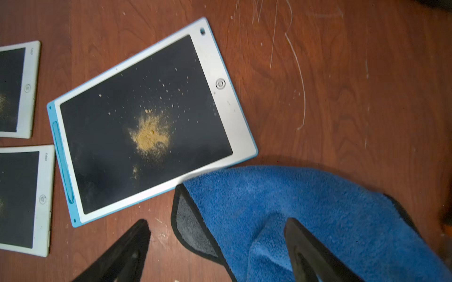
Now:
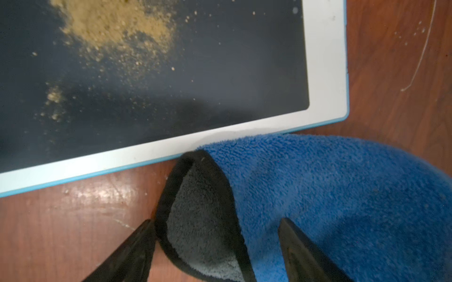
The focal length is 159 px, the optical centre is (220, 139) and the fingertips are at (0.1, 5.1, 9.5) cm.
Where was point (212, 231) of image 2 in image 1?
[195, 224]
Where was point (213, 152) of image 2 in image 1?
[187, 183]
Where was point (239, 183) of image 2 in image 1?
[199, 197]
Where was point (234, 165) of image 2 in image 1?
[195, 188]
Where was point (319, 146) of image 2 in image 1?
[234, 173]
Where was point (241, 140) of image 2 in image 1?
[198, 176]
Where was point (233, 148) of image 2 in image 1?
[194, 181]
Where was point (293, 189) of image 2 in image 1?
[229, 197]
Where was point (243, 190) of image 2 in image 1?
[201, 201]
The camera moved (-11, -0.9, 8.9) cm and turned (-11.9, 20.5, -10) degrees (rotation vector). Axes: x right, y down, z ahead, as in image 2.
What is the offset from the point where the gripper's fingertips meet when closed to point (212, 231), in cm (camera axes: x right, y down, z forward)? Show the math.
Same point in image 1: (195, 224)
Lens distortion: small
With the camera's turn undone = (195, 224) rotated by (11.9, -20.5, 10) degrees = (122, 183)
Parallax in x = 122 - 212 = -90 px
Pixels from centre = 122 - 220 = -98 px
Depth = (focal length * move right - pixels from centre * move ahead) / parallax = (159 * (-11) - (-98) * 8.9) / (-90) = (-1749 - (-872.2)) / (-90) = -876.8 / (-90) = 9.7 cm
Right of the camera: about -0.5 cm
Down from the camera: about 5.3 cm
Offset = (right, down, depth) - fingertips = (-0.5, 5.3, 9.7) - (0.1, 5.1, 9.5) = (-0.6, 0.2, 0.2) cm
Is that point where the fingertips would close? yes
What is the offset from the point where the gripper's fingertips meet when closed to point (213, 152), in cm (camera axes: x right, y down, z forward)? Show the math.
Same point in image 1: (187, 183)
Lens distortion: small
With the camera's turn undone = (187, 183) rotated by (11.9, -20.5, 10) degrees = (117, 140)
Parallax in x = 117 - 213 = -96 px
Pixels from centre = 117 - 220 = -103 px
Depth = (focal length * move right - pixels from centre * move ahead) / parallax = (159 * (-11) - (-103) * 8.9) / (-96) = (-1749 - (-916.7)) / (-96) = -832.3 / (-96) = 8.7 cm
Right of the camera = (x - centre x) * depth / focal length = (213 - 220) * 8.7 / 159 = -0.4 cm
Down from the camera = (y - centre y) * depth / focal length = (152 - 139) * 8.7 / 159 = 0.7 cm
Offset = (right, down, depth) - fingertips = (-0.4, 0.7, 8.7) - (0.1, 5.1, 9.5) = (-0.5, -4.4, -0.8) cm
Is that point where the fingertips would close? no
